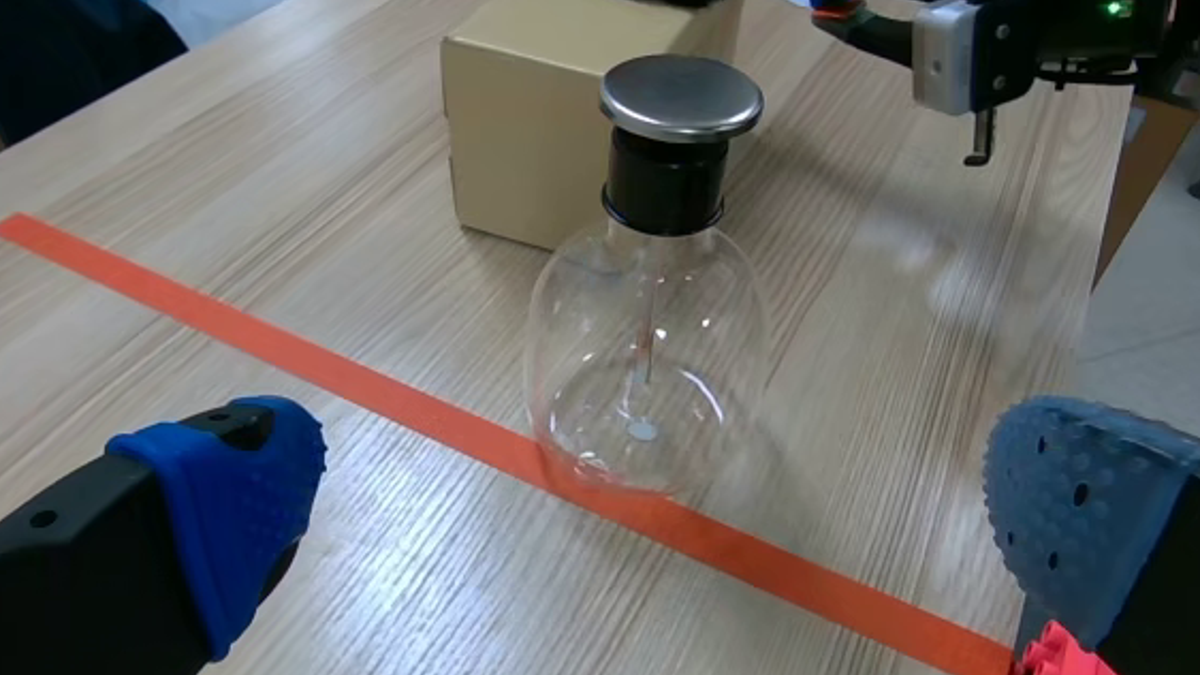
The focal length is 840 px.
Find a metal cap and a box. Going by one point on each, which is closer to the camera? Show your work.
Metal cap: at (671, 99), depth ~ 24.4 cm
Box: at (524, 67), depth ~ 36.6 cm
Comparison: 24.4 < 36.6
Closer: metal cap
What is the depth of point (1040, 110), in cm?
53.4
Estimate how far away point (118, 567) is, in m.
0.078
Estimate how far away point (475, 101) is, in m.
0.387
